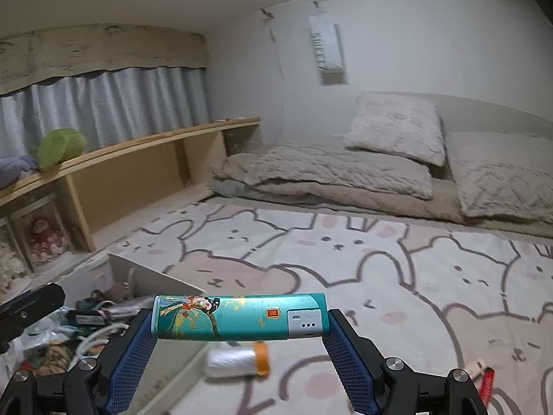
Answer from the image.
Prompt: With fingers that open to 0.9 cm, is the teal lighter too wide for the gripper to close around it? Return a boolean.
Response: true

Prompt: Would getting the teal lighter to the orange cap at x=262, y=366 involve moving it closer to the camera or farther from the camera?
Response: farther

